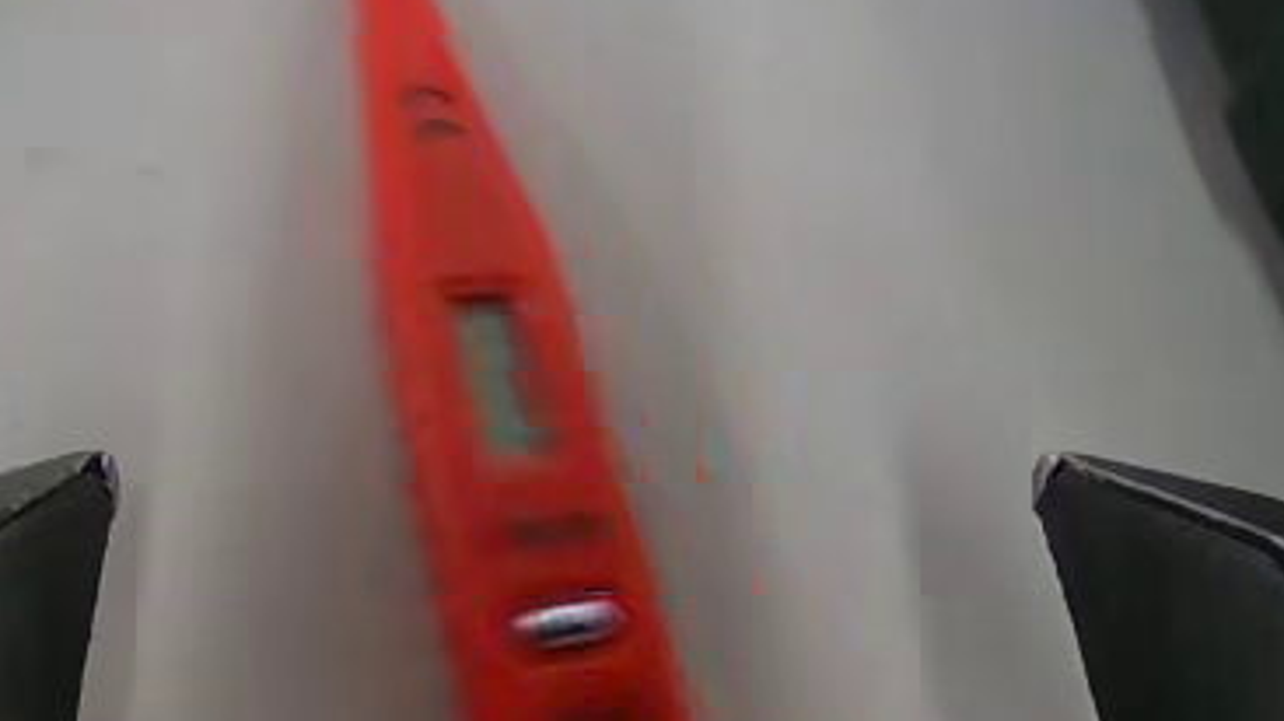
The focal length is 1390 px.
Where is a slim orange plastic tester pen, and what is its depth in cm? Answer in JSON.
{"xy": [509, 586], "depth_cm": 11.1}
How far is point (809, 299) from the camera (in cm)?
14.2
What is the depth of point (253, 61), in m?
0.146
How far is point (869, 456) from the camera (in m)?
0.134
